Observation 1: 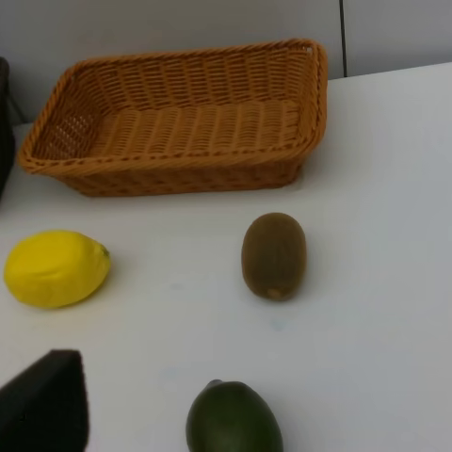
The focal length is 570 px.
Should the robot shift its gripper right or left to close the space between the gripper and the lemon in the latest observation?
Left
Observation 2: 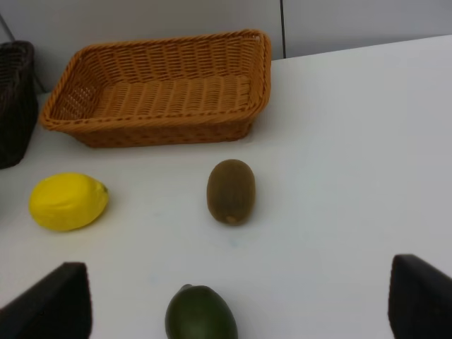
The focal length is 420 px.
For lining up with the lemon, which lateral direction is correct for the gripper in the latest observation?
Left
